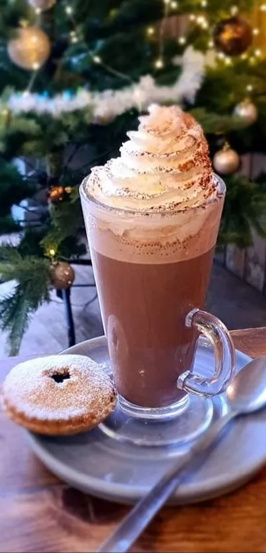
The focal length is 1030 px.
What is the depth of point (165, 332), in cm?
74.3
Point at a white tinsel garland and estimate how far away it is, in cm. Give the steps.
Pixel: (121, 96)
Edges: (11, 111), (202, 78)
Size in the image = sqrt((202 - 11)^2 + (111 - 78)^2) = 194 px
True size ≈ 27.6 cm
Depth = focal length * true size / size in the image = 1030 * 27.6 / 194 = 146.5 cm
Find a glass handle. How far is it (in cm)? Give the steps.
Pixel: (220, 356)
Edges: (209, 395), (212, 315)
Size in the image = sqrt((212 - 209)^2 + (395 - 315)^2) = 80 px
True size ≈ 5.7 cm
Depth = focal length * true size / size in the image = 1030 * 5.7 / 80 = 73.4 cm
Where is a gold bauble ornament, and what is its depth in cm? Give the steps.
Pixel: (29, 48)
Edges: (16, 64), (43, 31)
Size in the image = sqrt((43 - 16)^2 + (64 - 31)^2) = 43 px
True size ≈ 5.9 cm
Depth = focal length * true size / size in the image = 1030 * 5.9 / 43 = 141.3 cm
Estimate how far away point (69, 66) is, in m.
1.60
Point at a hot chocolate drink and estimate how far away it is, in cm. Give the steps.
Pixel: (152, 250)
Edges: (144, 406), (160, 108)
Size in the image = sqrt((160 - 144)^2 + (406 - 108)^2) = 298 px
True size ≈ 21.1 cm
Depth = focal length * true size / size in the image = 1030 * 21.1 / 298 = 72.9 cm
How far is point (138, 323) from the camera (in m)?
0.74
